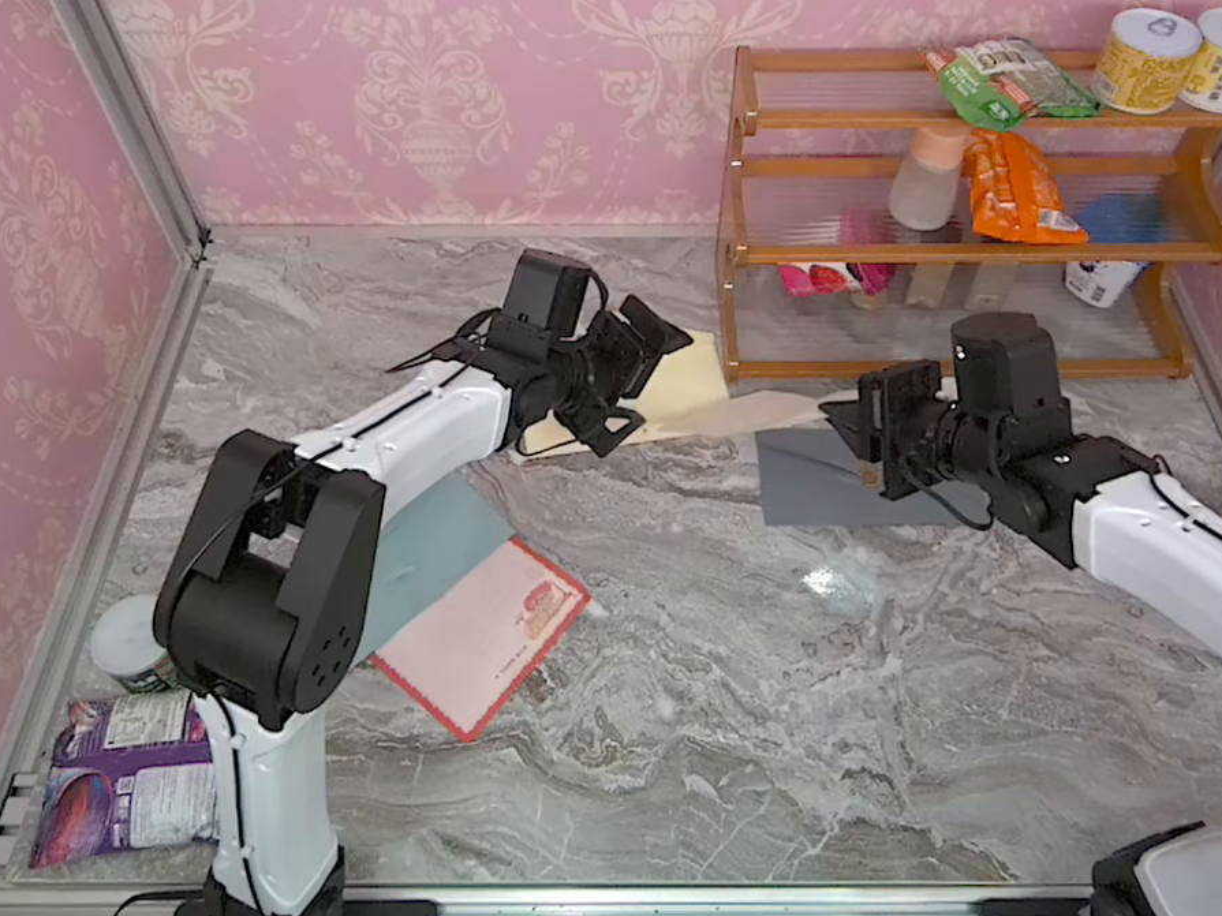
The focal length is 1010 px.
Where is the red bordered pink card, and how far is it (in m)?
(511, 610), 0.930 m
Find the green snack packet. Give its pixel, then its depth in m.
(1001, 81), 0.892 m
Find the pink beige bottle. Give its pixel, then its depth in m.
(923, 190), 1.000 m
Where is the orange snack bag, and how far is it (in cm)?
(1015, 195), 100.2 cm
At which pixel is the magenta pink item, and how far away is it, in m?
(796, 277), 1.106 m
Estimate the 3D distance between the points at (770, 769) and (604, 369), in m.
0.36
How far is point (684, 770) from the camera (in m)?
0.84
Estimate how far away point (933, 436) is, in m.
0.75
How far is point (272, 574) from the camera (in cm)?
54.1
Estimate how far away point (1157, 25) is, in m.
0.91
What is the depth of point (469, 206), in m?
1.24
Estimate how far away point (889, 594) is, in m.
0.94
